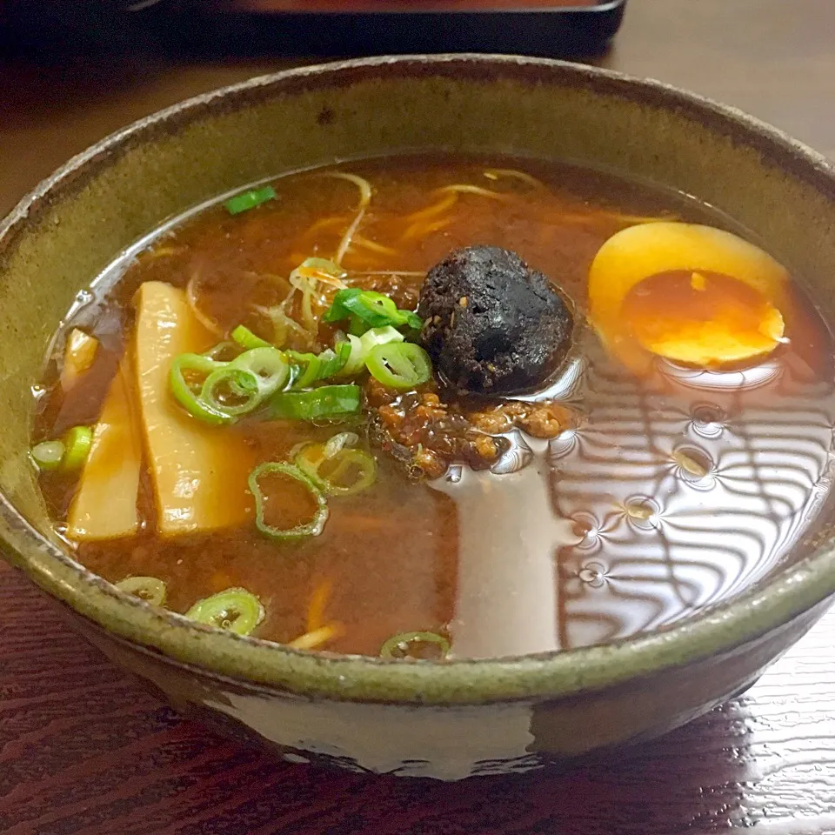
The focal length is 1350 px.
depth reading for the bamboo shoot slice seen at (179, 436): 30.4 centimeters.
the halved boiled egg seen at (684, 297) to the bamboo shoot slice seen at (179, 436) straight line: 12.9 centimeters.
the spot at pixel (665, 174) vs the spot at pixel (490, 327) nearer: The spot at pixel (490, 327).
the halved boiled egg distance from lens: 33.7 centimeters.
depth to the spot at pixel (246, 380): 31.1 centimeters.
